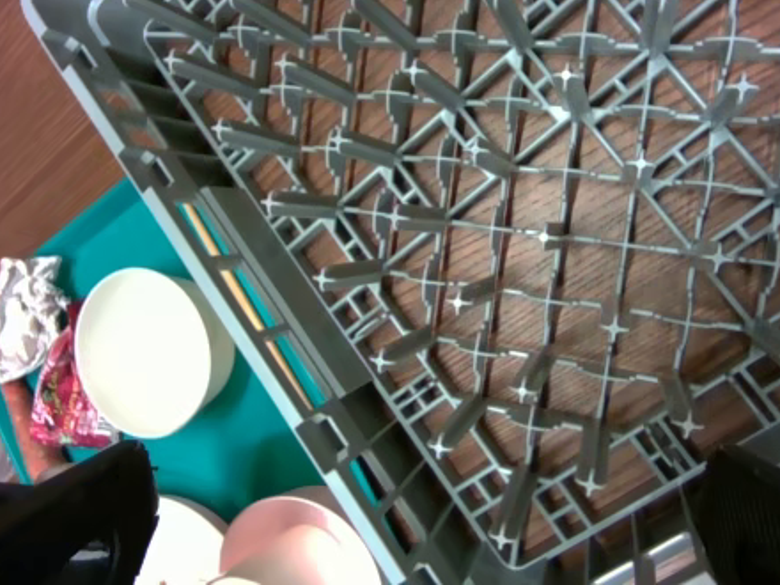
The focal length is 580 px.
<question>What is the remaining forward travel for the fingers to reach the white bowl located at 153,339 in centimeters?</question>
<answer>26.8</answer>
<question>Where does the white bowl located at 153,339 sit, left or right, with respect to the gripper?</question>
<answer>left</answer>
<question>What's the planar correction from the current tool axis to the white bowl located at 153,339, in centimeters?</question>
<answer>left by 19.2 / down by 14.3</answer>
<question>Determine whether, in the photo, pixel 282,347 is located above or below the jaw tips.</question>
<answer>above</answer>
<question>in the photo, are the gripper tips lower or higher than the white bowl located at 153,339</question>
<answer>lower</answer>
